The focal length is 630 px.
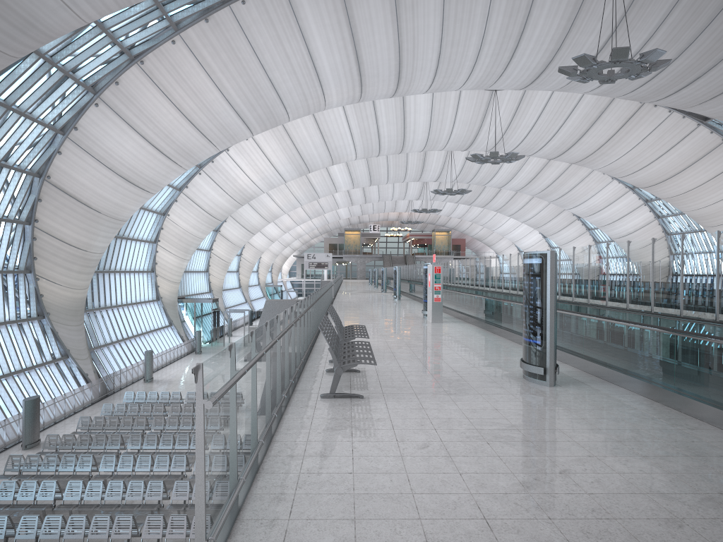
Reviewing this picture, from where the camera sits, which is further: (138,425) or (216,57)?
(216,57)

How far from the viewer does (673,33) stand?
28528 millimetres

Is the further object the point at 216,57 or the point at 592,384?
the point at 216,57

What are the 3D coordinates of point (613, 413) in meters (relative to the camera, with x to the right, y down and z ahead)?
(2.82, 1.60, 7.00)

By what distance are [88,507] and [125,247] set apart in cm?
2739

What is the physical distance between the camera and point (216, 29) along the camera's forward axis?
25743 millimetres

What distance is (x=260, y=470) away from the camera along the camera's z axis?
4926mm

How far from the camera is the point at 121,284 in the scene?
41.9 meters

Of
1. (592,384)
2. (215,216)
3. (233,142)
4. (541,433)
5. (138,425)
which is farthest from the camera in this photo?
(215,216)

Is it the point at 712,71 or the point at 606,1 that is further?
the point at 712,71

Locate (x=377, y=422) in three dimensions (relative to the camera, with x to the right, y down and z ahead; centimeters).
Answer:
(17, 158, 652)

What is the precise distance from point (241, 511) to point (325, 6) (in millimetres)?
25343

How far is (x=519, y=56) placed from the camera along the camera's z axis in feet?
100

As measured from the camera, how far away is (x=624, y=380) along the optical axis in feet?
28.1

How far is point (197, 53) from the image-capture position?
2642 cm

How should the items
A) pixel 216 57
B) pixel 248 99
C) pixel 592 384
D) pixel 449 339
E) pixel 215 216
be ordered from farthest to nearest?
pixel 215 216 → pixel 248 99 → pixel 216 57 → pixel 449 339 → pixel 592 384

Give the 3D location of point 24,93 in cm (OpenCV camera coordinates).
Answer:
(-1209, -637, 2245)

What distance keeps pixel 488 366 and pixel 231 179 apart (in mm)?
39355

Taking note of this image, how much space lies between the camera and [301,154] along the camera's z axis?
47596mm

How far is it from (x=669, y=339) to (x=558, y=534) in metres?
4.65

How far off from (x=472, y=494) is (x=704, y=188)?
52.2 metres

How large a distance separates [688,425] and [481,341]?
25.3 feet

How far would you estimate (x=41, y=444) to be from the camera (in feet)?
76.6
